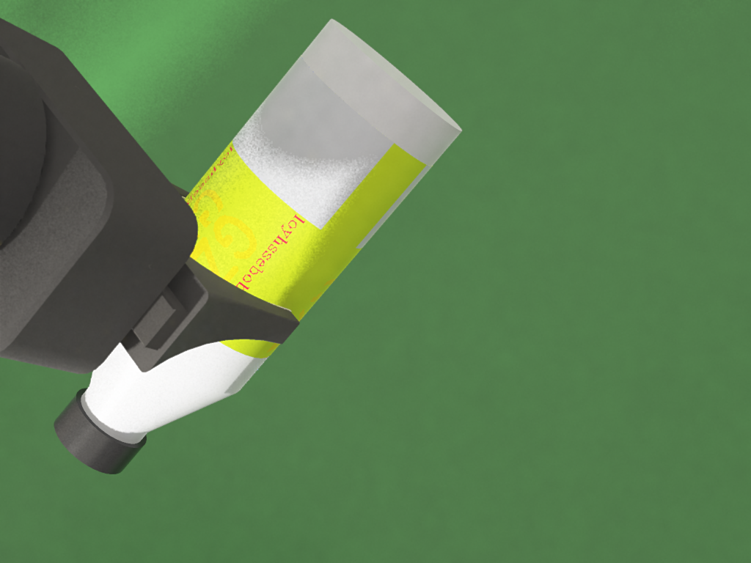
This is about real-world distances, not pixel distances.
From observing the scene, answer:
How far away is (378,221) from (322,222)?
0.02m

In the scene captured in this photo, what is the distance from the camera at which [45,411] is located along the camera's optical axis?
154.1 centimetres

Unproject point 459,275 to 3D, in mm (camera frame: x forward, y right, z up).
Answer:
(1529, 107, 8)

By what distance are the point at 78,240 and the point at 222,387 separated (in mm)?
123

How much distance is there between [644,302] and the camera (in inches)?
58.91

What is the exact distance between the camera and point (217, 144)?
1.61 metres

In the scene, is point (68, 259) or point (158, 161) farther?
point (158, 161)

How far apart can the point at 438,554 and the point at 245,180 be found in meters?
1.13

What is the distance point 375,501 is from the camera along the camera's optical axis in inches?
57.89

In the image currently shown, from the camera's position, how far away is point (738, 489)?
1430 mm

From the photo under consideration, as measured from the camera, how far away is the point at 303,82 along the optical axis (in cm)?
37.7

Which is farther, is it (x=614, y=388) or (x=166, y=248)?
(x=614, y=388)

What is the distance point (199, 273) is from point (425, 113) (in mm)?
90

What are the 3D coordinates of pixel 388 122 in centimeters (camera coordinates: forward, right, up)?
(36.9, 0.4, 4.9)

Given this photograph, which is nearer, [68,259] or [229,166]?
[68,259]

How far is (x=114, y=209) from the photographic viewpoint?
28.7cm

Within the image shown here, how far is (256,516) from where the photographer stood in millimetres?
1481
